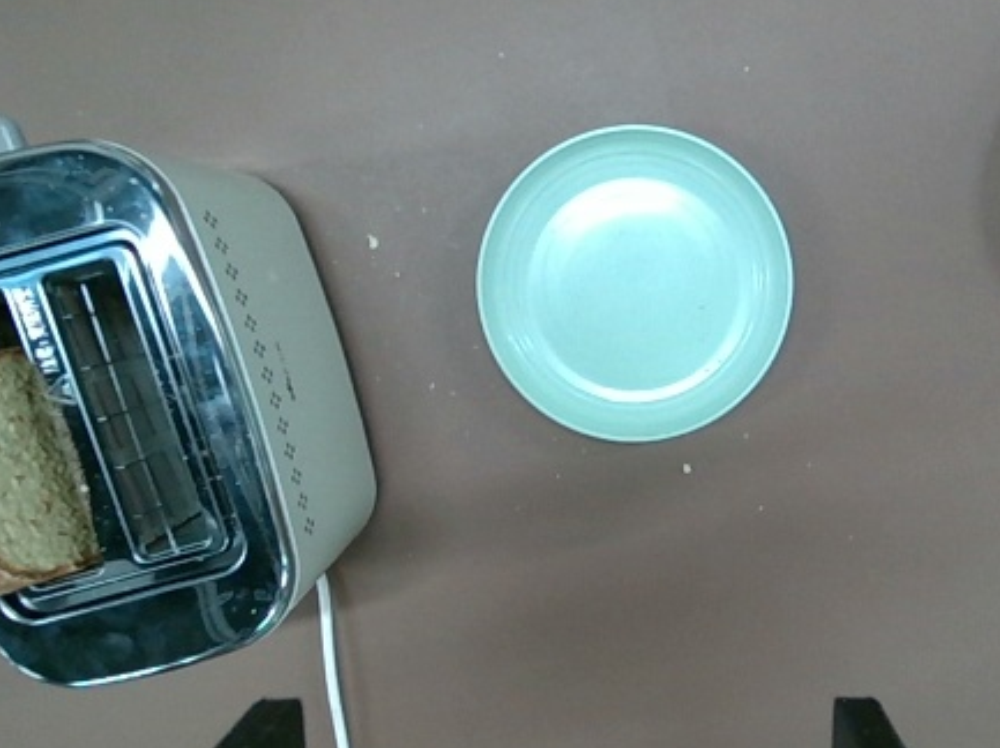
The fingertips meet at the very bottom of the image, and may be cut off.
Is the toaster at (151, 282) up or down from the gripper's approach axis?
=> up
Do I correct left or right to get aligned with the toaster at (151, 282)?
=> left
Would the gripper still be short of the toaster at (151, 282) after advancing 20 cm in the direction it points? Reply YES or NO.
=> YES
